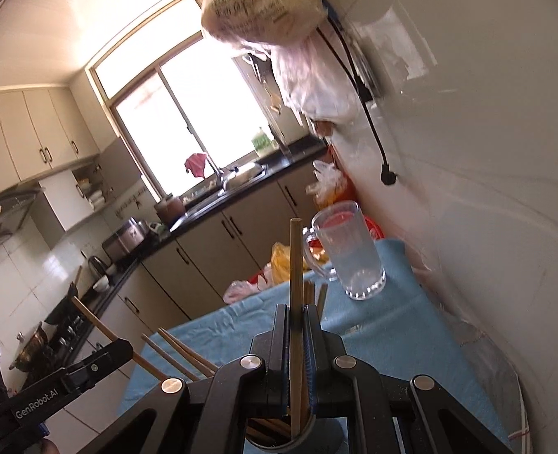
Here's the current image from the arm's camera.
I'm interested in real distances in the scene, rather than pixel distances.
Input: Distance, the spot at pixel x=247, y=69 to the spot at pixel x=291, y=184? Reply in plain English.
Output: Roughly 1.01 m.
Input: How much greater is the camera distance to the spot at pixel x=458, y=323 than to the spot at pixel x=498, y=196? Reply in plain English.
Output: Around 0.20 m, I think.
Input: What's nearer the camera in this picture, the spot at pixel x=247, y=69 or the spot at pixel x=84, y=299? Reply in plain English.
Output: The spot at pixel x=84, y=299 is closer to the camera.
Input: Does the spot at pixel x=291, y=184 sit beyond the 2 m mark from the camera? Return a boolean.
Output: False
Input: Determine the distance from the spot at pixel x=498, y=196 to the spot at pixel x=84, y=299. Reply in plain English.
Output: ~2.03 m
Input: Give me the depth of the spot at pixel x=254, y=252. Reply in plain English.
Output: Estimated at 1.56 m.
